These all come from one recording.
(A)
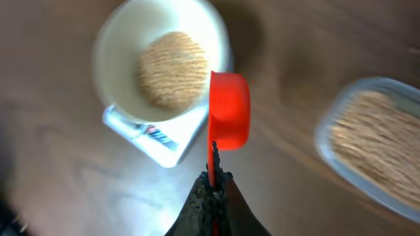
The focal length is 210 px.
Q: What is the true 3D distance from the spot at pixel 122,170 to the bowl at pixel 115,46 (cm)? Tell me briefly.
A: Estimated: 20.6 cm.
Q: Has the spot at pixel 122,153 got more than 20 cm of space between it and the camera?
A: yes
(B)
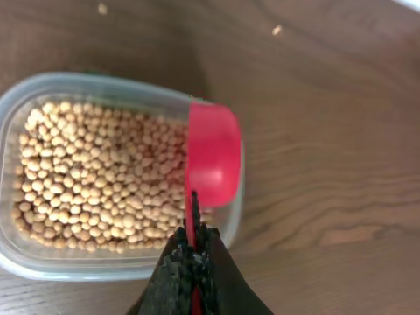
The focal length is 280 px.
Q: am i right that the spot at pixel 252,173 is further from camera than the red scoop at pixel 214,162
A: yes
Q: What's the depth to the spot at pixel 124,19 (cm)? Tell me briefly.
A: Looks like 24.2 cm.
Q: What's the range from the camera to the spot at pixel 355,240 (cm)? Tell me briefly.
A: It's about 38.5 cm away.
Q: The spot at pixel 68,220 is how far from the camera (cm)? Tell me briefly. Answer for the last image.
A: 16.8 cm.
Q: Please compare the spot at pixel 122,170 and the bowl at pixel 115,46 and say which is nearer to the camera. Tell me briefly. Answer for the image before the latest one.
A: That would be the bowl at pixel 115,46.
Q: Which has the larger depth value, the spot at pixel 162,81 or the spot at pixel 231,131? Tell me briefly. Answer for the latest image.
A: The spot at pixel 162,81 lies farther out.
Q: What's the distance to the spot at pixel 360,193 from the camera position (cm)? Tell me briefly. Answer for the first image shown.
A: Its depth is about 29.0 cm.
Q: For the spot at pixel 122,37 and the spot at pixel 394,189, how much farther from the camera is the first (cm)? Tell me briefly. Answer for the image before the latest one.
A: It's 5.8 cm farther away.
